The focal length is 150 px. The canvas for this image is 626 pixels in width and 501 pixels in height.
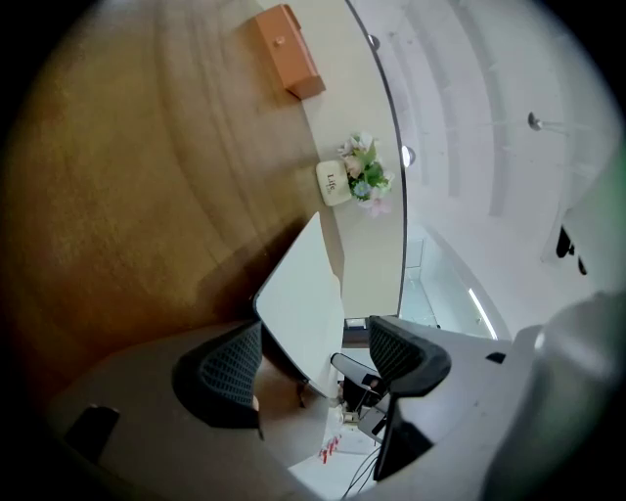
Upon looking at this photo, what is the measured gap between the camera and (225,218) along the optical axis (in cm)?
10.0

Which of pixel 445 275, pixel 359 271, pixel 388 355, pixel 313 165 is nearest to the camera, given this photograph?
pixel 388 355

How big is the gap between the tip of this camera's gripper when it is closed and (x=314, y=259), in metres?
0.060

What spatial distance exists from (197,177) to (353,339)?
1481 mm

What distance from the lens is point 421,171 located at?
145.72 inches

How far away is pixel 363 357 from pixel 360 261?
285.8 cm

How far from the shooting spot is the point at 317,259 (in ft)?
0.525

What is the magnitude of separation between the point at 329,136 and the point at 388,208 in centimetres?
28.8

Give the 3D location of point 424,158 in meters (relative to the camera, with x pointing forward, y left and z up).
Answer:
(3.356, -3.199, 2.625)

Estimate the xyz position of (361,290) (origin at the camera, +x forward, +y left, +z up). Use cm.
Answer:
(71.5, -22.9, -22.0)

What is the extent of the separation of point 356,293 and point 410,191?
4.736 m

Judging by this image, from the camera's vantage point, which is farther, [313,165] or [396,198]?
[396,198]

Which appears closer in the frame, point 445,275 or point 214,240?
point 214,240

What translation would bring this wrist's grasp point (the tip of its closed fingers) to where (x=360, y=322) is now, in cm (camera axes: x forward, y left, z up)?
(94.4, -33.7, -54.0)

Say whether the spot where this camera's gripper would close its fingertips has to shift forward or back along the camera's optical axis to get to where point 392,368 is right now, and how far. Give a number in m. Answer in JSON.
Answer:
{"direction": "back", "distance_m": 0.053}

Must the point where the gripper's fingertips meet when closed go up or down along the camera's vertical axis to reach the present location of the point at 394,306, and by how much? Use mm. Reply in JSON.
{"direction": "down", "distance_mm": 291}

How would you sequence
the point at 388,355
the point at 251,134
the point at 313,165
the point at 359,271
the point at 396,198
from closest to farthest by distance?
the point at 388,355 → the point at 251,134 → the point at 313,165 → the point at 396,198 → the point at 359,271

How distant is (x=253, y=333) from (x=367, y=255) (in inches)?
22.79

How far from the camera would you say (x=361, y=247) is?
0.581 meters

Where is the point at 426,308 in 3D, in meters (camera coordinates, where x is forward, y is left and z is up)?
(2.811, -2.579, -1.446)

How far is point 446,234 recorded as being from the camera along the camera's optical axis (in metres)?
2.067

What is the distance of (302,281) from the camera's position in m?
0.134

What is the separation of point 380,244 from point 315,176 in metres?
0.372

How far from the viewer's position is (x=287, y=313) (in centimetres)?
11.2

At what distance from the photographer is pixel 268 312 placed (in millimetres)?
96

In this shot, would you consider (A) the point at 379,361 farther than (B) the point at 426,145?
No

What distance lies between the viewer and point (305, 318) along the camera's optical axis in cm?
13.3
